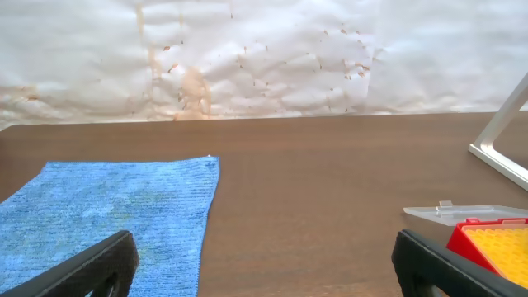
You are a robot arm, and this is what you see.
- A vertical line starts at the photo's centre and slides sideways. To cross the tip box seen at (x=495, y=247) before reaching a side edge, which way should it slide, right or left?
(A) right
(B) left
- A
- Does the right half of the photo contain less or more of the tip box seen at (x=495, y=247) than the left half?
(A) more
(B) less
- A
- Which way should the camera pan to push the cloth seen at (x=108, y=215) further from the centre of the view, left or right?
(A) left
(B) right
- B
